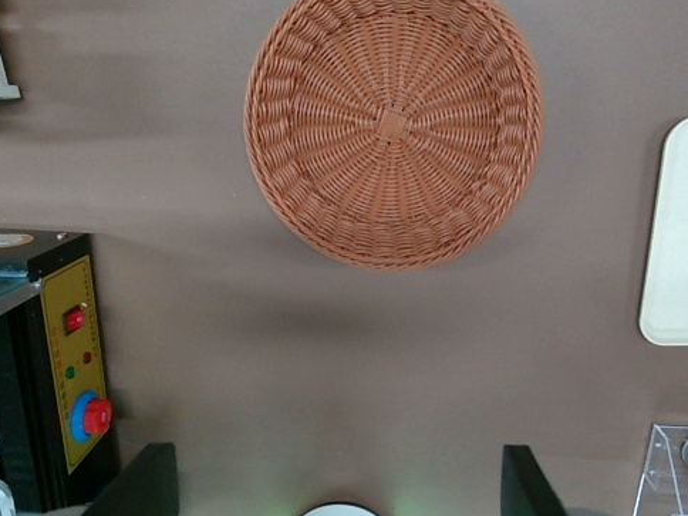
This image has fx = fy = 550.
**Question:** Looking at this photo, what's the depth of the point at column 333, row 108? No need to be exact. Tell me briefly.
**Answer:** Close to 59 cm.

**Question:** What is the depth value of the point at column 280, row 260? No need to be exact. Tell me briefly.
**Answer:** 65 cm or so.

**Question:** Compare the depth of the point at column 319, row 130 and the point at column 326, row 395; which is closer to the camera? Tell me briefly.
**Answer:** Should be the point at column 319, row 130.

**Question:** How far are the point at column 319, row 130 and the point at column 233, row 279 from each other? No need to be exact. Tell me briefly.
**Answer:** I'd say 20 cm.

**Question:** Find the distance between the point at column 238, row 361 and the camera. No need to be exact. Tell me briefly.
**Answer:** It's 69 cm away.

